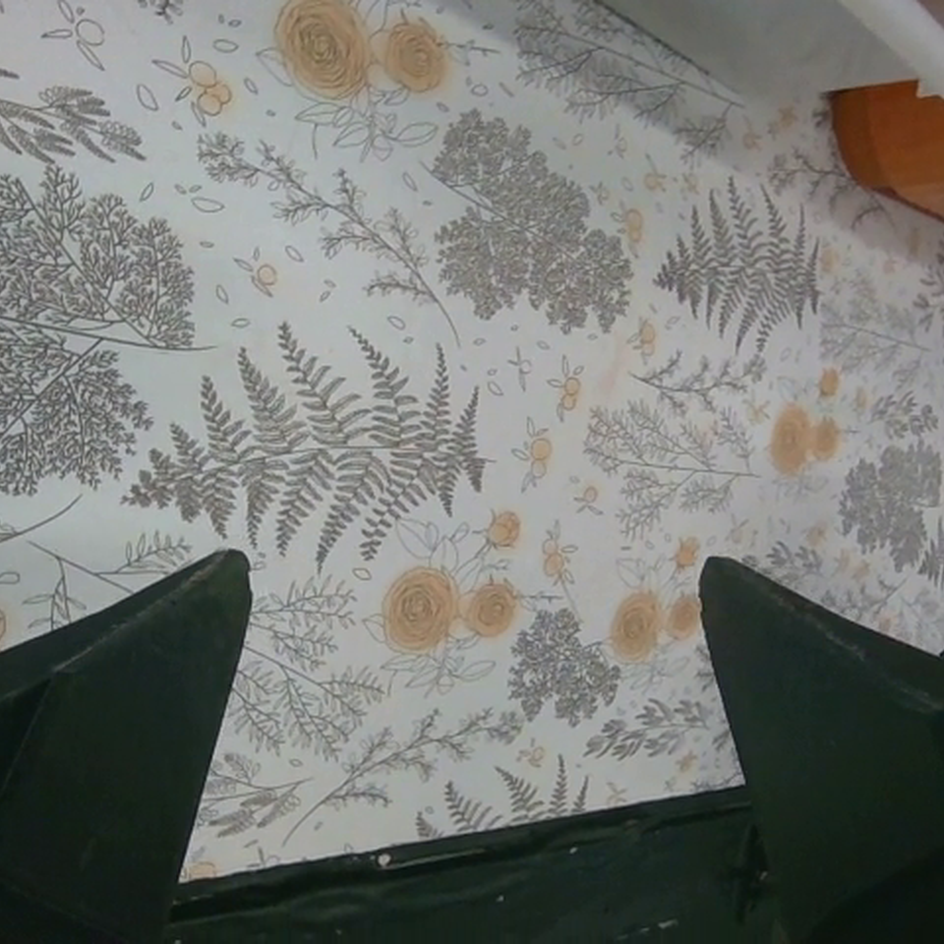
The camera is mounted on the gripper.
How far must I translate sideways so my jaws align with the painted leafy twig near x=524, y=240?
A: left 2.1cm
B: right 2.1cm
B
Distance of the painted leafy twig near x=524, y=240 from the lens?
A: 36.3cm
B: 25.5cm
C: 17.9cm
A
